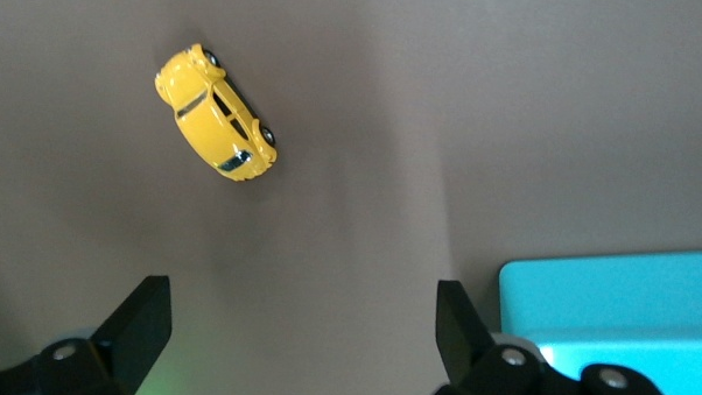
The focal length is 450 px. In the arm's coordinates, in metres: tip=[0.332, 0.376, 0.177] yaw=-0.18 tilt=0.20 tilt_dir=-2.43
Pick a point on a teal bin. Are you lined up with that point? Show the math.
Teal bin: at (627, 310)
Where the gripper would land: (349, 157)
Offset right in the picture ≈ 0.172 m
Offset up in the picture ≈ -0.070 m
Picture right, in the arm's axes = (cos(yaw), sin(yaw)) = (cos(-0.18), sin(-0.18)) = (0.984, -0.179)
Picture up, in the arm's axes = (-sin(yaw), cos(yaw)) = (0.179, 0.984)
Move = offset right * picture right + offset up * picture up = 0.172 * (0.984, -0.179) + (-0.070) * (0.179, 0.984) = (0.157, -0.100) m
Target = tip + move = (0.332, 0.376) + (0.157, -0.100) = (0.489, 0.276) m
Distance to move = sqrt(0.157^2 + (-0.100)^2) = 0.186 m
Lined up (within 0.02 m)? 0.186 >= 0.02, so no
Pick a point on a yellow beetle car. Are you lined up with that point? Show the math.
Yellow beetle car: at (216, 120)
Where the gripper would land: (349, 157)
Offset right in the picture ≈ -0.089 m
Offset up in the picture ≈ 0.036 m
Picture right, in the arm's axes = (cos(yaw), sin(yaw)) = (cos(-0.18), sin(-0.18)) = (0.984, -0.179)
Picture up, in the arm's axes = (-sin(yaw), cos(yaw)) = (0.179, 0.984)
Move = offset right * picture right + offset up * picture up = -0.089 * (0.984, -0.179) + 0.036 * (0.179, 0.984) = (-0.081, 0.051) m
Target = tip + move = (0.332, 0.376) + (-0.081, 0.051) = (0.251, 0.427) m
Distance to move = sqrt((-0.081)^2 + 0.051^2) = 0.096 m
Lined up (within 0.02 m)? 0.096 >= 0.02, so no
